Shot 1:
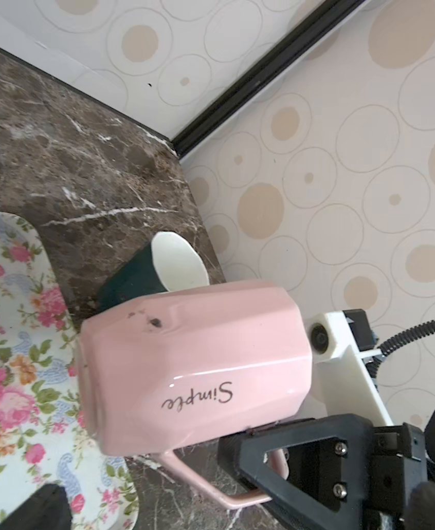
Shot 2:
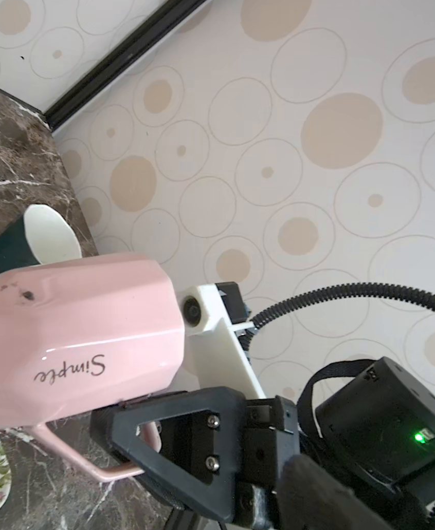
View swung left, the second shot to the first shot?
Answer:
yes
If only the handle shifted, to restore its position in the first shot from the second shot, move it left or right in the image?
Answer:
right
